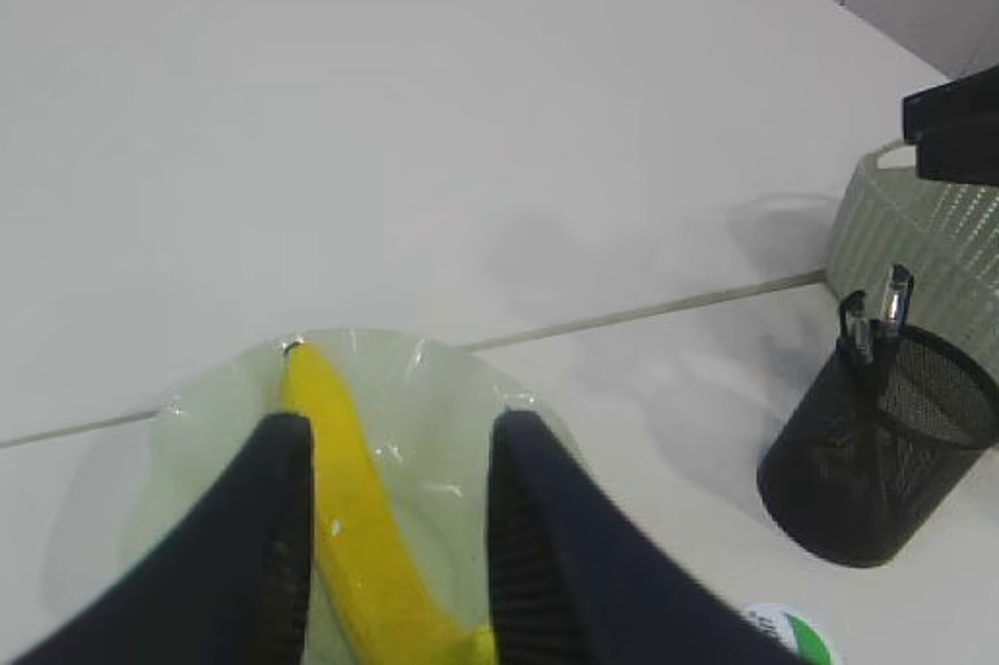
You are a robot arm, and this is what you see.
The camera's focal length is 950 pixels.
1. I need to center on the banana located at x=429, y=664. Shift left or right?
right
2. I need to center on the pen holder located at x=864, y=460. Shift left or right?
right
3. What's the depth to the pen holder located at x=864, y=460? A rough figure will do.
Close to 47cm.
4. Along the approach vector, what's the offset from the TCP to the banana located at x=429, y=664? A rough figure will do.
Close to 19cm.
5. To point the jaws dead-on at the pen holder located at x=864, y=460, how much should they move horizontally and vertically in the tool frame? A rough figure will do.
Move 23cm right and 20cm down.
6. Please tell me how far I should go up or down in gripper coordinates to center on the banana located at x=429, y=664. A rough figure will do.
Go 22cm down.
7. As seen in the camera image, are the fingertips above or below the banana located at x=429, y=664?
The fingertips appear above the banana located at x=429, y=664 in the camera image.
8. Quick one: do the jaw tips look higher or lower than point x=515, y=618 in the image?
The jaw tips are higher in the image.
